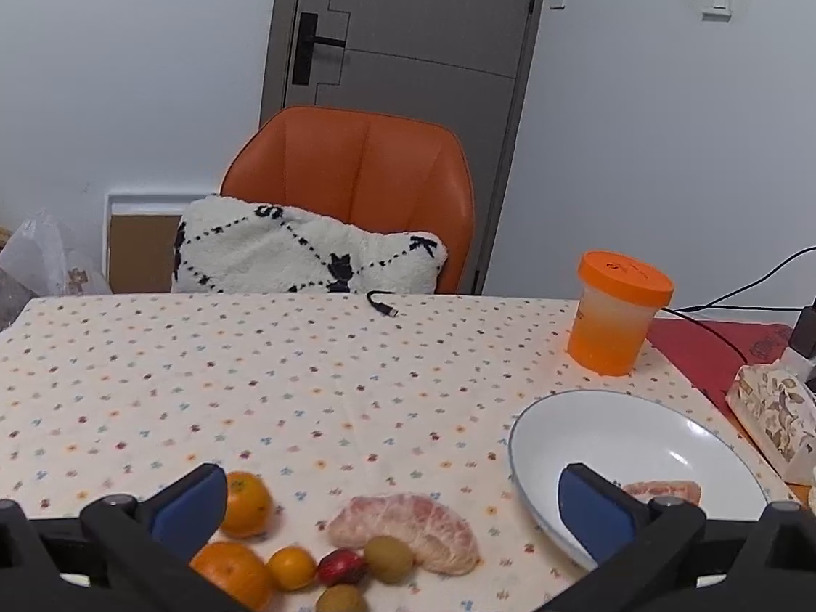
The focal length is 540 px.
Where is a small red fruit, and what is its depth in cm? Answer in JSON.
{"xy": [342, 565], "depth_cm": 26.2}
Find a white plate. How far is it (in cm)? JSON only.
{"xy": [628, 438], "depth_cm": 40.6}
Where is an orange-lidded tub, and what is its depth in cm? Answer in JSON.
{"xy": [624, 290], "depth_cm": 47.9}
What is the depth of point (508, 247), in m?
1.886
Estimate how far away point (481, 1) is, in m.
1.525
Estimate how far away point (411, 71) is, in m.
1.599
